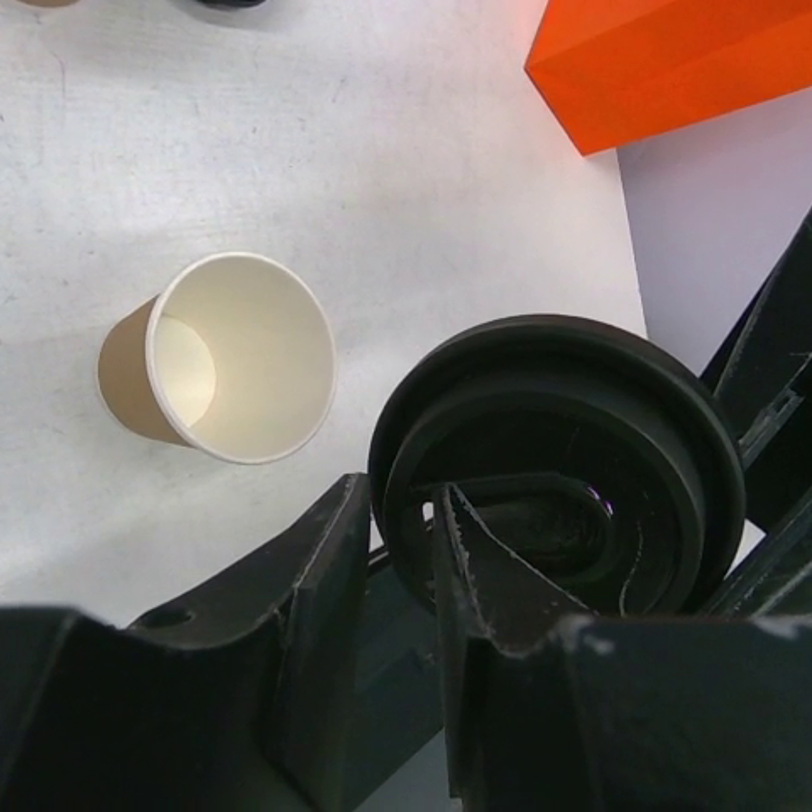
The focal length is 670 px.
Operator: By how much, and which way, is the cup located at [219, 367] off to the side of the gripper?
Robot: For the cup located at [219, 367]: 10.6 centimetres to the left.
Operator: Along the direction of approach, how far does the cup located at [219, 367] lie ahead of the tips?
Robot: The cup located at [219, 367]: 16.3 centimetres.
